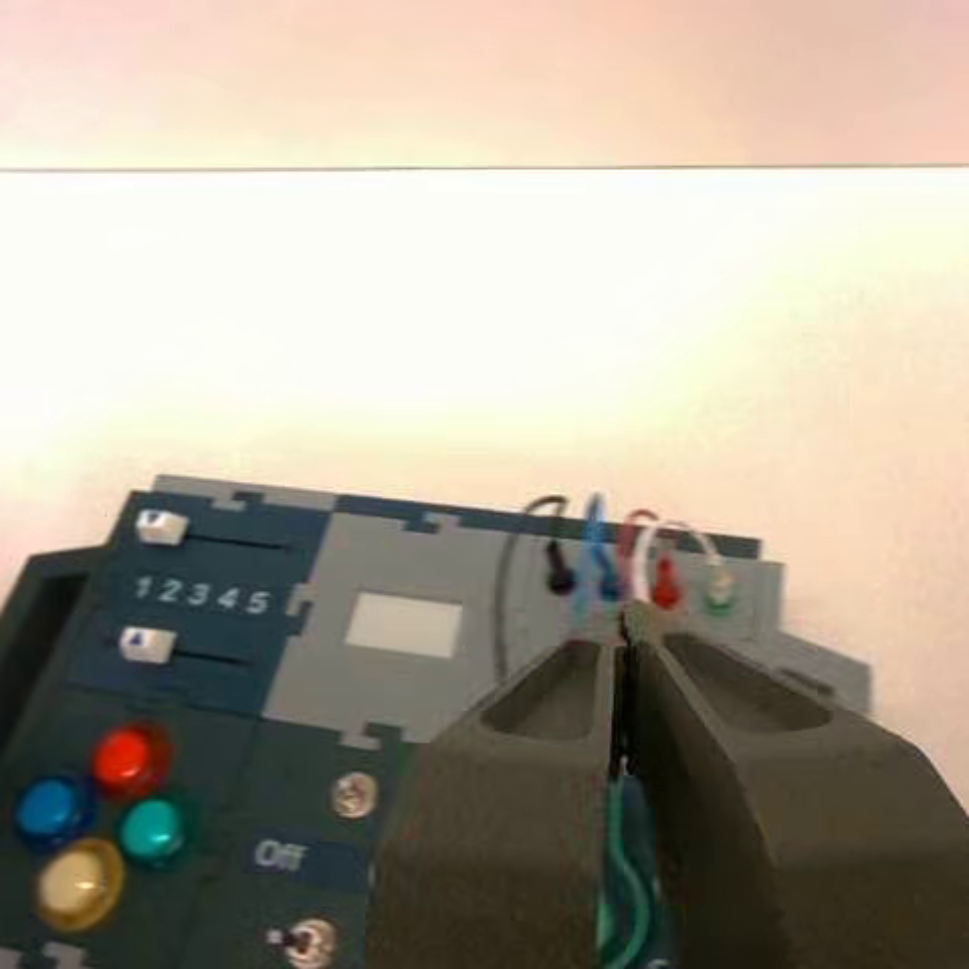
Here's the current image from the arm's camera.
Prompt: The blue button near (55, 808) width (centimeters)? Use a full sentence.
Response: The blue button near (55, 808) is approximately 3.0 cm in width.

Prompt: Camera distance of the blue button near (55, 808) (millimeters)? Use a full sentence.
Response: Along the camera's viewing axis, the blue button near (55, 808) is 341 mm out.

